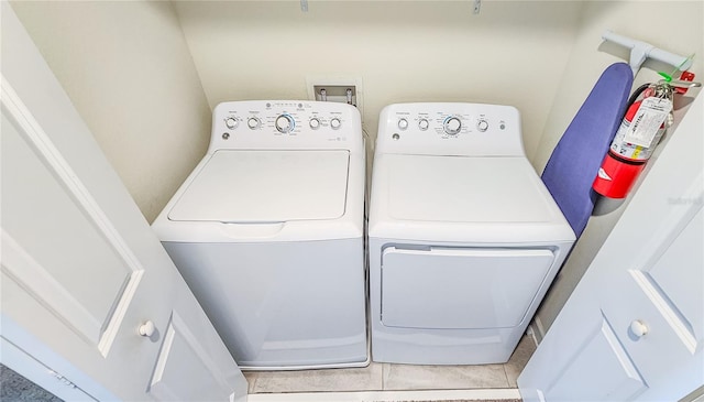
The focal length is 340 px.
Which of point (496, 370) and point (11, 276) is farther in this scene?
point (496, 370)

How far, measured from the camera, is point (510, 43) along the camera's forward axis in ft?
4.63

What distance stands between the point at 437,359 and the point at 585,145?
1103 mm

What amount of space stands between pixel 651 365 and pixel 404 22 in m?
1.34

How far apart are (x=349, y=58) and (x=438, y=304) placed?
108 cm

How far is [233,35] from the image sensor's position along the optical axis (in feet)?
4.71

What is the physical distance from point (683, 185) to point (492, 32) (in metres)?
0.99

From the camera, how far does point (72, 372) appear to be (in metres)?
0.58

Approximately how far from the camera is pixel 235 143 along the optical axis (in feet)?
4.65

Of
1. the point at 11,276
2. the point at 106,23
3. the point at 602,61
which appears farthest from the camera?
the point at 602,61

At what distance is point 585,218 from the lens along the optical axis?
3.88ft

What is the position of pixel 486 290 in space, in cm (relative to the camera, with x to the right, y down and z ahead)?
(47, 31, 117)

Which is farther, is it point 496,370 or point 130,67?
point 496,370

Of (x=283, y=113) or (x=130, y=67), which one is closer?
(x=130, y=67)

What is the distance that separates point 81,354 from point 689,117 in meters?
1.19

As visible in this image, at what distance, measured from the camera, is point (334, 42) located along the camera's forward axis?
143 centimetres

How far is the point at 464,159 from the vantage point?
1346mm

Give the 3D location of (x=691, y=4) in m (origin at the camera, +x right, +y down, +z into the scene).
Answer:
(0.88, -0.51, 0.88)

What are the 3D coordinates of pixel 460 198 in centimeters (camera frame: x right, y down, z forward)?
(36, -1, 114)

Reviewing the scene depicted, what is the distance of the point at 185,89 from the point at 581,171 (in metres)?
1.57

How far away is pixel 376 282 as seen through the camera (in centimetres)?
120

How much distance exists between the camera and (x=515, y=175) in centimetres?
125

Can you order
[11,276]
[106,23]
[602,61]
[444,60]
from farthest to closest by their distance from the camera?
[444,60], [602,61], [106,23], [11,276]
